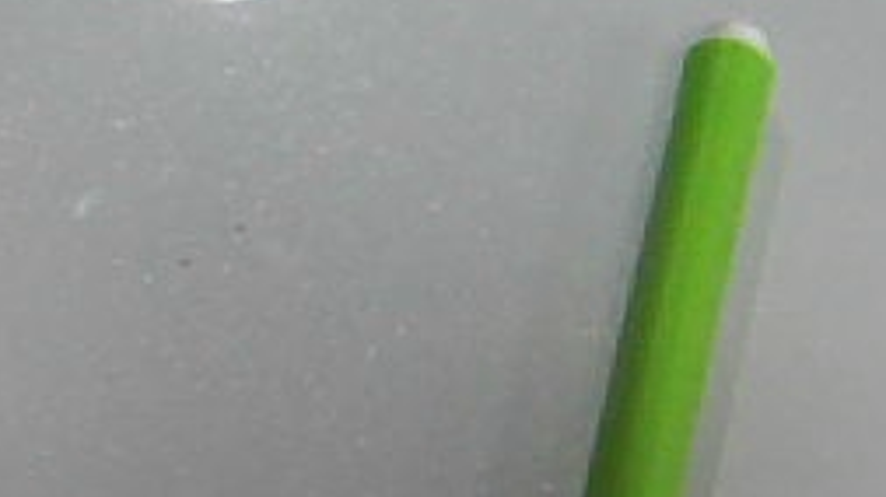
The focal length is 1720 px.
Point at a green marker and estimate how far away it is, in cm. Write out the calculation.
Location: (646, 446)
Edge pixels: (609, 388), (698, 407)
Apparent span = sqrt((698 - 609)**2 + (407 - 388)**2) = 91 px
Physical span ~ 1.5 cm
Depth = focal length * physical span / apparent span = 1720 * 1.5 / 91 = 28.4 cm
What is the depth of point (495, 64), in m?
0.32
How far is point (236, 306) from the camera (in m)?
0.30
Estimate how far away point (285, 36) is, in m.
0.32
